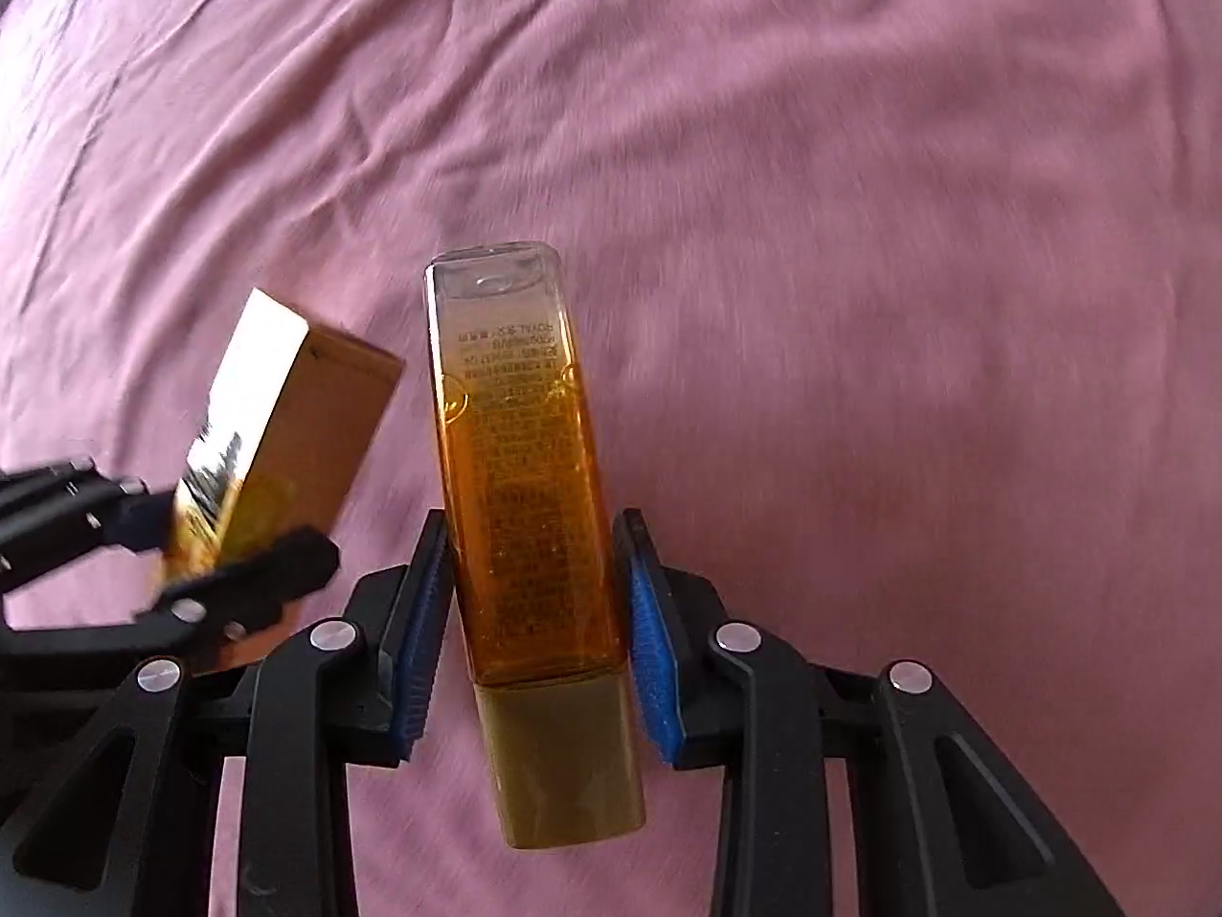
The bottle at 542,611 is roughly 2.9 centimeters across.
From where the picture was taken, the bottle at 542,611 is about 10.2 centimeters away.
